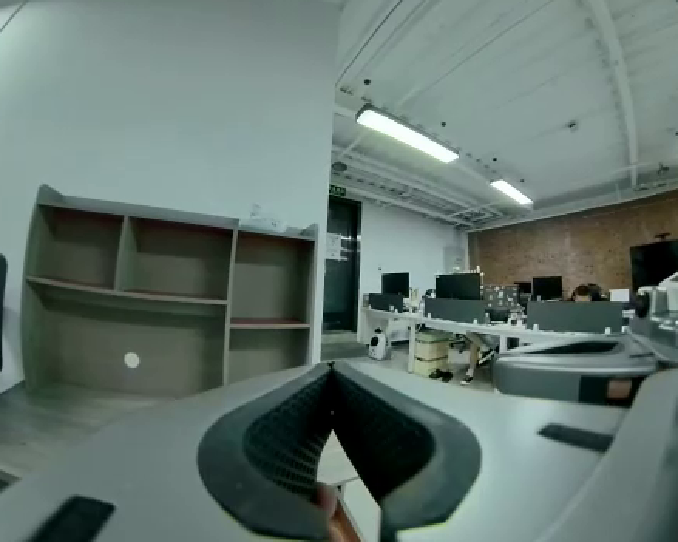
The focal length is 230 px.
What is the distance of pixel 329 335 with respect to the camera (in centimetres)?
371.8

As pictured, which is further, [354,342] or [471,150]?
[354,342]

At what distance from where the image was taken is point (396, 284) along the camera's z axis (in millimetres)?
3374

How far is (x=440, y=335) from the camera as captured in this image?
2.842m

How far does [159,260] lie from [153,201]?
0.634 ft

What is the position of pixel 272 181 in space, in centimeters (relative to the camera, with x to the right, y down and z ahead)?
(-24.2, -32.7, 79.3)

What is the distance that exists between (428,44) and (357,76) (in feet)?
2.133

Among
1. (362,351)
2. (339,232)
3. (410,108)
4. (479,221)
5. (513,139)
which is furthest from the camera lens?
(479,221)

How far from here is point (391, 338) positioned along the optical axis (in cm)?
409.2

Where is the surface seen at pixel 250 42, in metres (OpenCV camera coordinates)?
(-0.393, -1.043, 0.739)

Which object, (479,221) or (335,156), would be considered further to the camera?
(479,221)

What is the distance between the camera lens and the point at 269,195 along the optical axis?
787 mm

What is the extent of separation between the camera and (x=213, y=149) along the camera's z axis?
691 millimetres

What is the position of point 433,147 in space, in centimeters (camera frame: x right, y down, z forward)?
(89.8, -114.3, 194.0)

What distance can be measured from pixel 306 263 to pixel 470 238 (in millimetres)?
5339

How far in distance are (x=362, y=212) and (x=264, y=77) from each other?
3.268m

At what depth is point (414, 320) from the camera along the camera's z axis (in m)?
2.790

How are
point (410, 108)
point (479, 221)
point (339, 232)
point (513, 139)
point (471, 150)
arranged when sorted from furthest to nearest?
point (479, 221) → point (339, 232) → point (471, 150) → point (513, 139) → point (410, 108)

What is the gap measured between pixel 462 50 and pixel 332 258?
3.179m

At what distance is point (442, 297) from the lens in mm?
2635

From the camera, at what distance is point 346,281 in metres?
3.938

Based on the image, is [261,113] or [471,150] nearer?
[261,113]

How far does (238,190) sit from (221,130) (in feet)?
0.814
